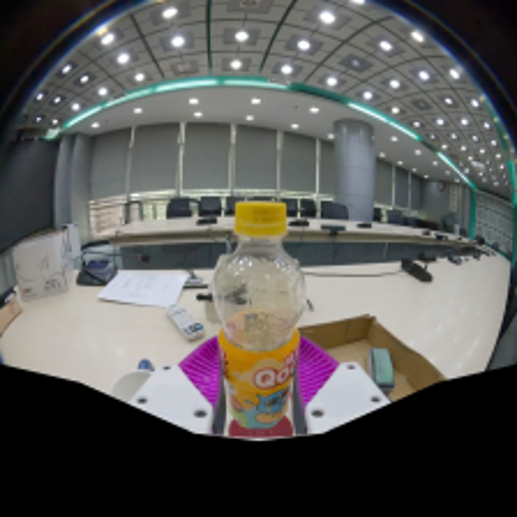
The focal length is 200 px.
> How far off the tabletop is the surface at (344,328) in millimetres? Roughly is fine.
about 48mm
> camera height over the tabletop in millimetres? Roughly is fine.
about 294mm
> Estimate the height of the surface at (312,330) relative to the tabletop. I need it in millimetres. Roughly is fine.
about 60mm
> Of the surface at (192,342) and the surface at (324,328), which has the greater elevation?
the surface at (324,328)
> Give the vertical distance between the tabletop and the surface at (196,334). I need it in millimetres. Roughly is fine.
about 17mm
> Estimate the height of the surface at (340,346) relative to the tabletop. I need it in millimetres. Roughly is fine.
about 0mm
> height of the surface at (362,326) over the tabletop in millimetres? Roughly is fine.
about 41mm
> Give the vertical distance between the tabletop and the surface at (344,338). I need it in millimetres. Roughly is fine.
about 21mm
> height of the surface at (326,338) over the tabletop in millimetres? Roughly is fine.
about 33mm
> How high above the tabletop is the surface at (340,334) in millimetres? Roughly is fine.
about 35mm
